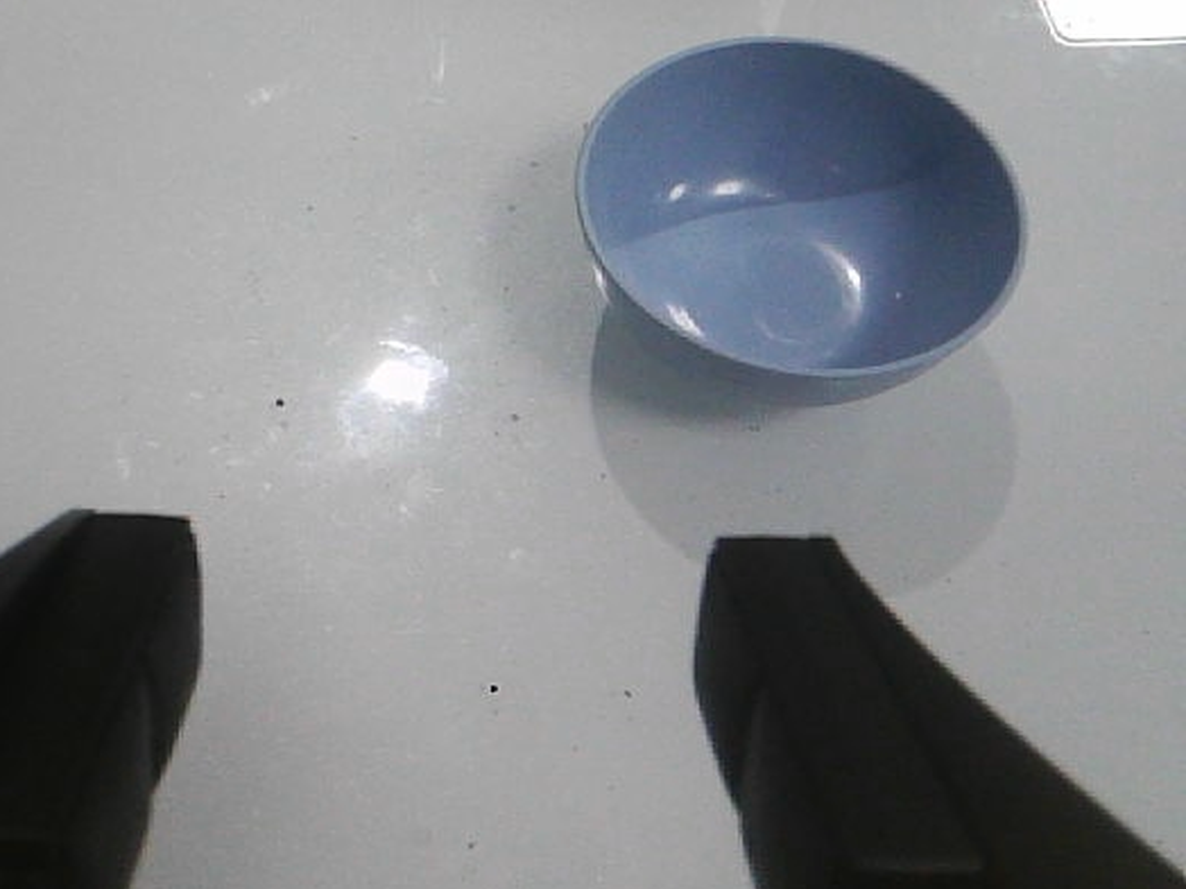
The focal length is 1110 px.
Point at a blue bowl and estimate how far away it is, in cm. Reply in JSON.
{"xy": [795, 213], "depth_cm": 39.7}
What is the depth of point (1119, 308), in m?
0.380
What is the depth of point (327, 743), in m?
0.308
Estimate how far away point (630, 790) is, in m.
0.300
